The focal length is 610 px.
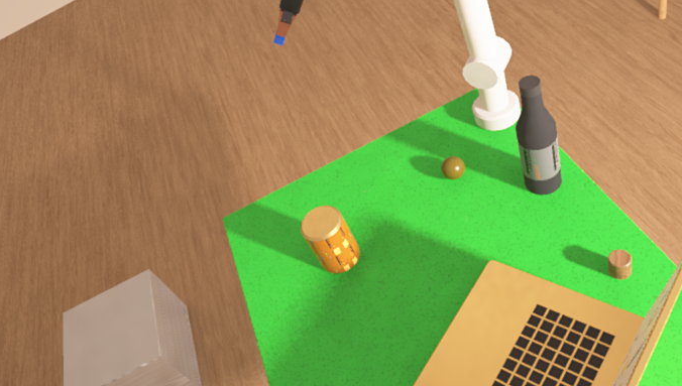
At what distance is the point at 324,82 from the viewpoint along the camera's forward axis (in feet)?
9.637

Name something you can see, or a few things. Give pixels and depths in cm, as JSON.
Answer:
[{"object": "ball", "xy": [452, 167], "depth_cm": 110.8}, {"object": "bottle", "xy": [537, 140], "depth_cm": 95.7}, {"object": "cylinder", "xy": [619, 264], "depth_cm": 89.8}, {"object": "can", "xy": [330, 239], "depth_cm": 101.3}]

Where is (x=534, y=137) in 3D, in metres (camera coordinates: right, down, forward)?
(0.295, -0.085, 0.955)

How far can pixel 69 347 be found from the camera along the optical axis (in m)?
2.026

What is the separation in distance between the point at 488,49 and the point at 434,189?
0.869 feet

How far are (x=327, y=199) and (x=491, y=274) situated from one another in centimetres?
36.9

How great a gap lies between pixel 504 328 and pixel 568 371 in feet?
0.341

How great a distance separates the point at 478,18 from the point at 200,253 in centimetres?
176.5

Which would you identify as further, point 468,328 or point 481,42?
point 481,42

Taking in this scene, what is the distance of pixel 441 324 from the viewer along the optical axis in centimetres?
96.8

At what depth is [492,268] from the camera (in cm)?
98.6

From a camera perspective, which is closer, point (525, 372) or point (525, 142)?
point (525, 372)

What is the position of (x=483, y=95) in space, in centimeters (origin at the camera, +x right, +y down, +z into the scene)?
(26.2, -18.0, 114.1)

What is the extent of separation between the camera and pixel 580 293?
915 mm

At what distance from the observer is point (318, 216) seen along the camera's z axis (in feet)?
3.413

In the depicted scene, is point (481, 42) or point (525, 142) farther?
point (481, 42)

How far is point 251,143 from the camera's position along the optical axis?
282.6 cm

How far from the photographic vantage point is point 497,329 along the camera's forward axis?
921 millimetres
